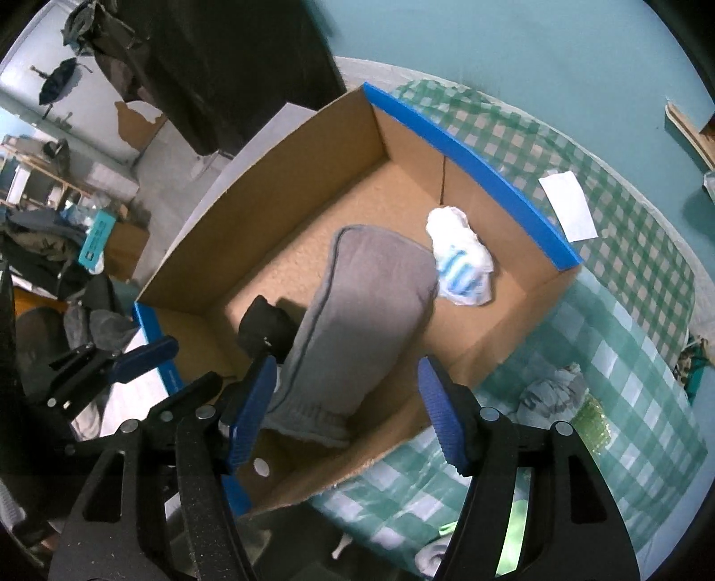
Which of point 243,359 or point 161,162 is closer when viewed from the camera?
point 243,359

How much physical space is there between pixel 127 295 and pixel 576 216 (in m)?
1.984

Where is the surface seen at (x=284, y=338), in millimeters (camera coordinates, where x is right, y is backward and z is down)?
(-57, -247, 45)

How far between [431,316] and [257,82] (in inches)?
32.19

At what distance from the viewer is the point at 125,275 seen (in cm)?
141.6

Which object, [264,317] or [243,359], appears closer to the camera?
[264,317]

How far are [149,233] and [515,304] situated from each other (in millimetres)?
1962

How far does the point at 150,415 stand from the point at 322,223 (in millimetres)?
250

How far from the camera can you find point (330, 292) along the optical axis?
0.831 feet

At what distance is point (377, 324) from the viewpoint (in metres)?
0.221

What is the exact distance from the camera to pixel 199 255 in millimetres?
242

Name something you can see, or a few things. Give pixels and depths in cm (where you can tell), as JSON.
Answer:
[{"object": "bed", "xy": [631, 334]}, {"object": "cardboard box", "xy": [286, 188], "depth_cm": 25.0}, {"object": "crumpled cloth", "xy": [554, 391], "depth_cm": 17.1}]

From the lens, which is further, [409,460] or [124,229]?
[124,229]

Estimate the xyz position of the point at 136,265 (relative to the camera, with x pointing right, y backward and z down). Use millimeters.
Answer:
(-1425, -1461, -162)

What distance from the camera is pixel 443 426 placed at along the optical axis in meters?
0.083

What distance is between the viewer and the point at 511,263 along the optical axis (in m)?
0.212

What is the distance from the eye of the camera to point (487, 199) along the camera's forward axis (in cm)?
17.9

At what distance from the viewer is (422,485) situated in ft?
0.718
